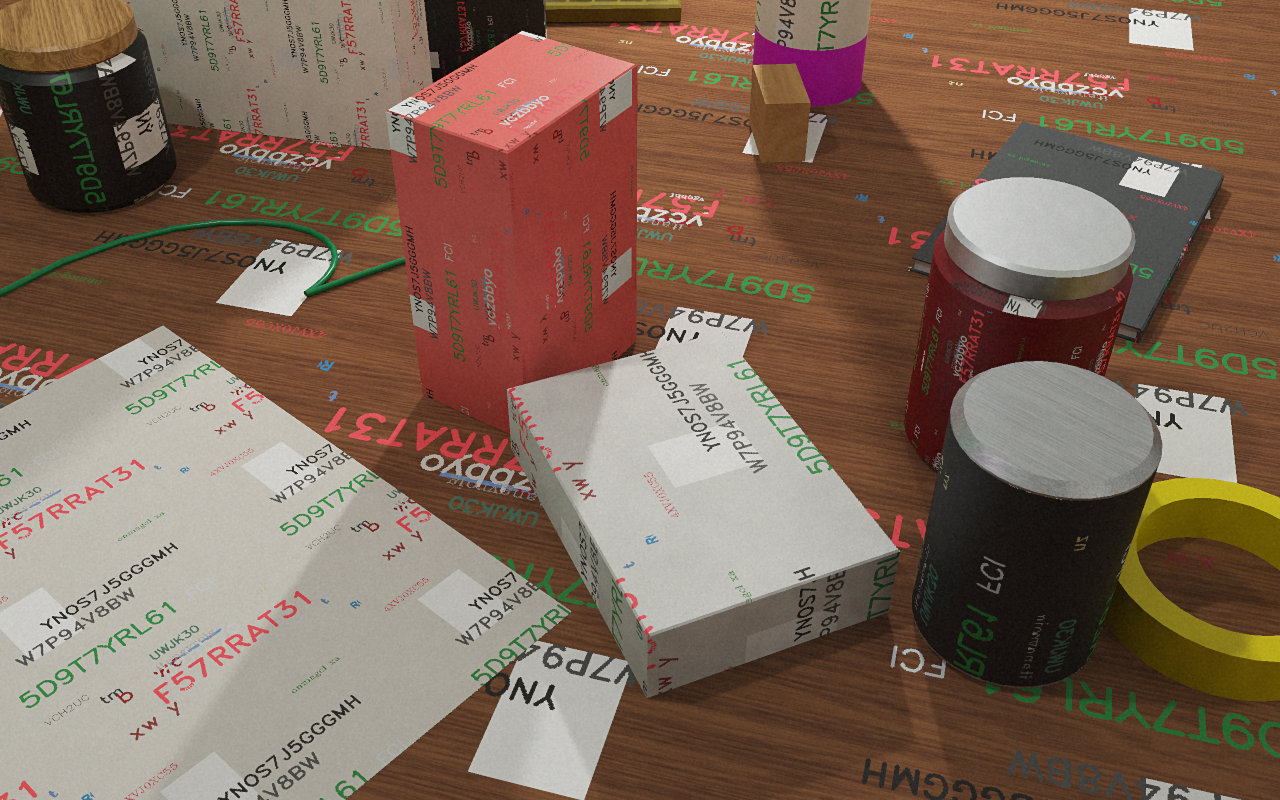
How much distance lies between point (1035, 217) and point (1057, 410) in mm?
113

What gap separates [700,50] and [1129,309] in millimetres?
393

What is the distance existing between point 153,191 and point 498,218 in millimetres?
337

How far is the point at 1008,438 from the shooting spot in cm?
46.0

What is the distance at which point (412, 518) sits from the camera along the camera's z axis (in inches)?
22.95

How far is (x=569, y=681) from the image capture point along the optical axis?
1.689 feet

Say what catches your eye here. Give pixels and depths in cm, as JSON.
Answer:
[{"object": "can", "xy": [1031, 520], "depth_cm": 45.3}]

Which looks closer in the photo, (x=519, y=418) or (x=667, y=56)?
(x=519, y=418)

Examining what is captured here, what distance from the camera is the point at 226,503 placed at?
0.590m

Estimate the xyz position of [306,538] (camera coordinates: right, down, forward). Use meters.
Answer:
(-0.146, 0.060, 0.573)

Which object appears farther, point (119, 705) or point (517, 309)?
point (517, 309)

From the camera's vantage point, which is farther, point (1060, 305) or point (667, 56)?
point (667, 56)

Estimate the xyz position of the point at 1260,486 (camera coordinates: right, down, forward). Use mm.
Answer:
(284, 40, 602)

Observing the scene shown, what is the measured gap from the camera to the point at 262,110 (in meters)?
0.837

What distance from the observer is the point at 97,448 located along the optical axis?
0.617m

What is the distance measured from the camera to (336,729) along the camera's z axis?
0.497 metres

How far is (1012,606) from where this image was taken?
481 millimetres

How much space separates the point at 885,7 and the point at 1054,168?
269 millimetres
